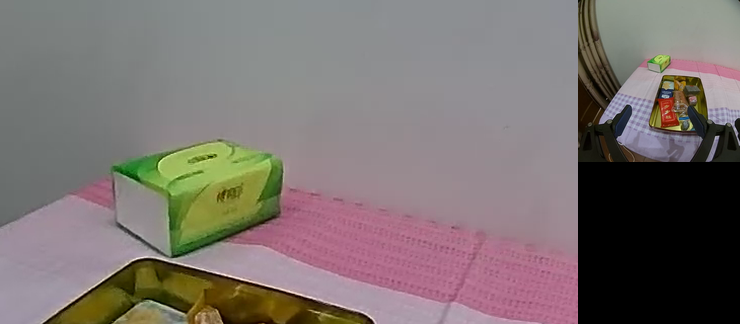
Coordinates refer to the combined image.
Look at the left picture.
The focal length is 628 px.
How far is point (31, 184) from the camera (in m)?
0.854
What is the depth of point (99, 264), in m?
0.496
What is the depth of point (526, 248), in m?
0.587
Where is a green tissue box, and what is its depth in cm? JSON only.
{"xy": [199, 192], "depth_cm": 51.4}
